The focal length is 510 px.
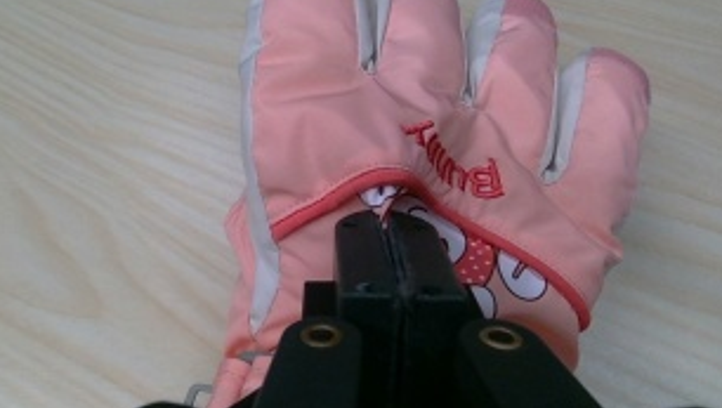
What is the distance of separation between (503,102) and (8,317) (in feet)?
0.571

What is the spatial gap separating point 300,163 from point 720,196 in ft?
0.474

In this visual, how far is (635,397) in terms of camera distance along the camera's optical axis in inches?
5.80

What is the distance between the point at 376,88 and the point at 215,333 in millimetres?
95

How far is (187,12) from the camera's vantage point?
0.234 m

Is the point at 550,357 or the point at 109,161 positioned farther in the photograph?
the point at 109,161

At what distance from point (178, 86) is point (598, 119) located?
6.36 inches

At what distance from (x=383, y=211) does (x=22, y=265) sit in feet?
0.476

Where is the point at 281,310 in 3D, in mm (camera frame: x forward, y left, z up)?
(109, 17, -23)

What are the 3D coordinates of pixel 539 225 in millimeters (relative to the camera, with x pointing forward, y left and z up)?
(112, -38, -5)

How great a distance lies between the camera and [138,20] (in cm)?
23.3

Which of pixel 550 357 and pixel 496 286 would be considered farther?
pixel 496 286

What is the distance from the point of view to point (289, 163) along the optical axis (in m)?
0.116

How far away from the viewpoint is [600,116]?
13.2 centimetres

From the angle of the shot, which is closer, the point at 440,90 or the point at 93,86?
the point at 440,90

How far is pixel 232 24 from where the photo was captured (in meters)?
0.228

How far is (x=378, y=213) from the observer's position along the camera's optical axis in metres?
0.110

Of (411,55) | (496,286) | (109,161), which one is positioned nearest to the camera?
(496,286)

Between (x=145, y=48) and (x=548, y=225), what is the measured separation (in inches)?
7.55

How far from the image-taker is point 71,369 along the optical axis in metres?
0.159

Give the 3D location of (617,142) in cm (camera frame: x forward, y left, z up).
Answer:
(12.9, -6.2, 1.5)

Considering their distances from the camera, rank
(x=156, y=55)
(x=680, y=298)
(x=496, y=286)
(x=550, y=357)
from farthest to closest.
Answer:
1. (x=156, y=55)
2. (x=680, y=298)
3. (x=496, y=286)
4. (x=550, y=357)

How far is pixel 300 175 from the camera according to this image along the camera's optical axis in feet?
0.376
